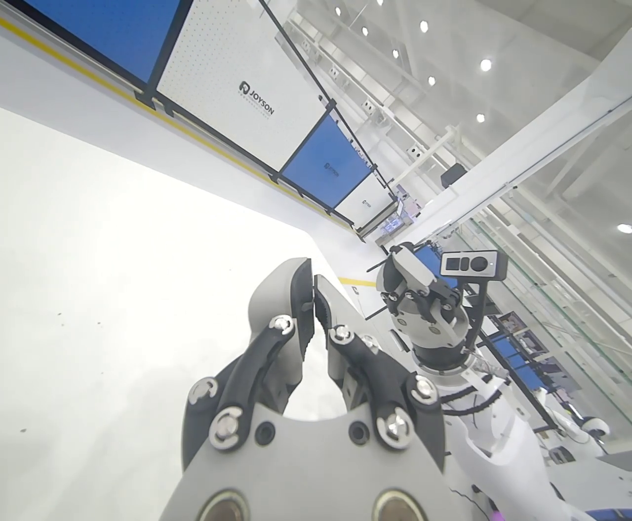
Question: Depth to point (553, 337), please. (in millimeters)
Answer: 3540 mm.

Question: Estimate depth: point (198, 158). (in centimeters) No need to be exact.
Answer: 157 cm.

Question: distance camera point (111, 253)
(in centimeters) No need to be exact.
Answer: 26 cm.

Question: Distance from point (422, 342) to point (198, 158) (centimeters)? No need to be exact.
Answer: 182 cm.

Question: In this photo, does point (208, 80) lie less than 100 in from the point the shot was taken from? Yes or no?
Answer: Yes.

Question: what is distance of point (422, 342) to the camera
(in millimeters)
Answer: 262 mm.

